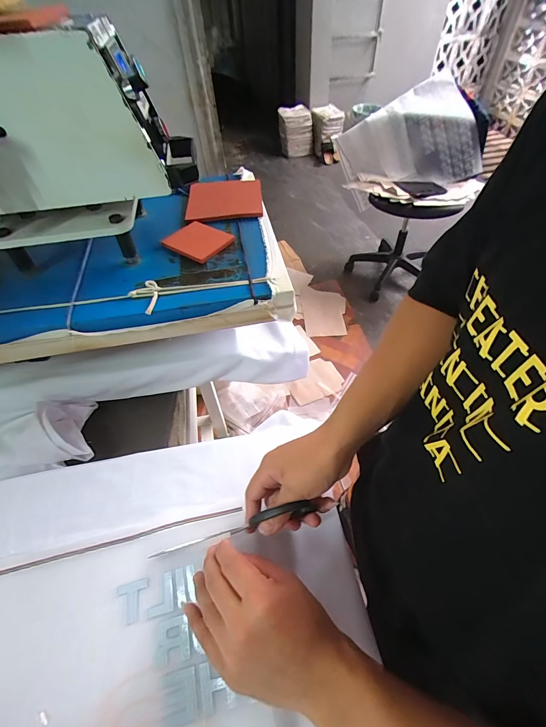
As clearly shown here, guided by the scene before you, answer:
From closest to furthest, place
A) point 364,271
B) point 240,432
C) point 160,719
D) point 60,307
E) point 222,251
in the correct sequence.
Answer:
point 160,719 → point 60,307 → point 222,251 → point 240,432 → point 364,271

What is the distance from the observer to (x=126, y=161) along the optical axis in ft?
1.33

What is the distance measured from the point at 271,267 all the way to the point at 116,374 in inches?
11.81

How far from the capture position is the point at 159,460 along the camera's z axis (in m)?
0.42

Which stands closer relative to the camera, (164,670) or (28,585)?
(164,670)

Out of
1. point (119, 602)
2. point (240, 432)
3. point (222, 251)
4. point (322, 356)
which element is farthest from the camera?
point (322, 356)

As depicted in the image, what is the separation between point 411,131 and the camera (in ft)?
5.37

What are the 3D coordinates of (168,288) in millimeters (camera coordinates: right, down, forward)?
(-146, -105, 458)

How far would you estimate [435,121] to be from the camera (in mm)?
1606

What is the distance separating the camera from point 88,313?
0.44m

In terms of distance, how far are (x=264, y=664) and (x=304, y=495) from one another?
12.5 cm

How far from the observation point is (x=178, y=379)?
0.55 meters

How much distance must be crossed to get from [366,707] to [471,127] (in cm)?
213.7

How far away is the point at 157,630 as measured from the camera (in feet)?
1.05

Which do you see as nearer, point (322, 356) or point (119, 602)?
point (119, 602)

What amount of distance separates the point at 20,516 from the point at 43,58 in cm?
49.5

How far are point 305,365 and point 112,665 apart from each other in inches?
17.36

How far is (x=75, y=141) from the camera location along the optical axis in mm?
383

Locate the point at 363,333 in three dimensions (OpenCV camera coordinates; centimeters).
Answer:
(48.4, -15.9, 174.9)

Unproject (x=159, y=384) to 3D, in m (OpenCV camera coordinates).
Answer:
(-0.193, 0.035, 0.554)

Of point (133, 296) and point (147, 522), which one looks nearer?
point (147, 522)

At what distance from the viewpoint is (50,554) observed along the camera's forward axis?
14.35 inches

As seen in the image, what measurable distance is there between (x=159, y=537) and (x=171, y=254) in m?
0.40
